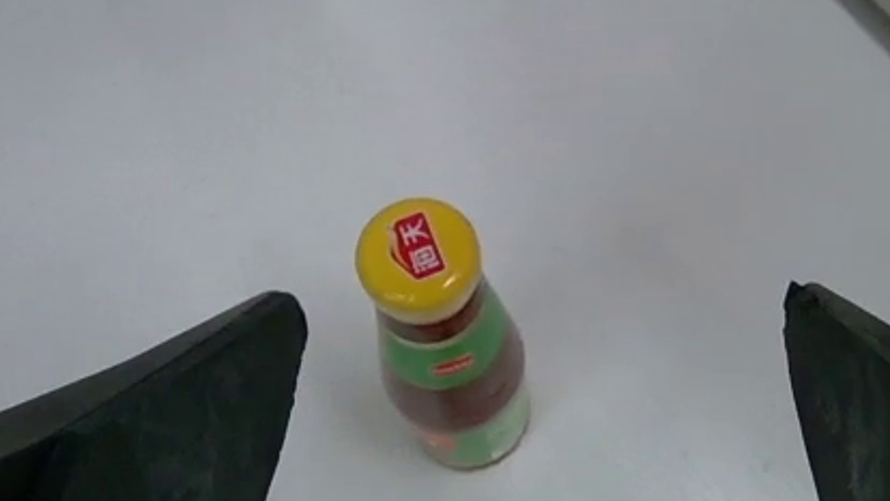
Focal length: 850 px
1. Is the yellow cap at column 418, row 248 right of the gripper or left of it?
Relative to the gripper, the yellow cap at column 418, row 248 is on the left.
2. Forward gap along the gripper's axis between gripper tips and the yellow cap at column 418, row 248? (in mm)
In the gripper's forward direction, the gap from the tips to the yellow cap at column 418, row 248 measures 54 mm.
